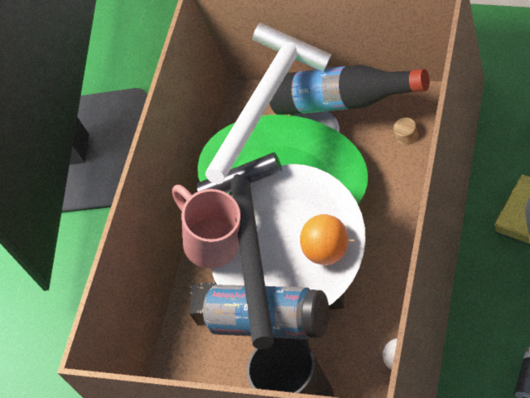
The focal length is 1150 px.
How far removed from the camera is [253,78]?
178.6 cm

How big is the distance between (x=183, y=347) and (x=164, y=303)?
0.072m

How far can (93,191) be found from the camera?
174.9 cm

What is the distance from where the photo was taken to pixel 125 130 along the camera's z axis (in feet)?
5.894

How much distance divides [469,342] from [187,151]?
0.488 m

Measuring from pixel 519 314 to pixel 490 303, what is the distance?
0.041m

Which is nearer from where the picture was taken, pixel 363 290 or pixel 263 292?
pixel 263 292

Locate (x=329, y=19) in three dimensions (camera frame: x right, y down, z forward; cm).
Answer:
(9.1, -25.3, 162.2)

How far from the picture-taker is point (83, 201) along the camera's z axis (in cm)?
174.3

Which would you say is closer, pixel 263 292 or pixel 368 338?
pixel 263 292

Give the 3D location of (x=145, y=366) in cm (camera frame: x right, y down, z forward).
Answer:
(-16.2, 22.7, 155.1)

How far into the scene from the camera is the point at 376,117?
1.686 m

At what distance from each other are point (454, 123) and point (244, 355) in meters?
0.412

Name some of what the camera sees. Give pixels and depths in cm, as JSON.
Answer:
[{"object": "monitor", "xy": [55, 128], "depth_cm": 166.7}, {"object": "hammer", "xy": [249, 241], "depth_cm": 140.2}]

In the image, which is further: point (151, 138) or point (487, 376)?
point (151, 138)

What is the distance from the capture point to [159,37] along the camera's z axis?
1.897m

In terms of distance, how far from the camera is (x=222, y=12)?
1.660 m

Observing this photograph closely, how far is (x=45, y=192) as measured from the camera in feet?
5.288
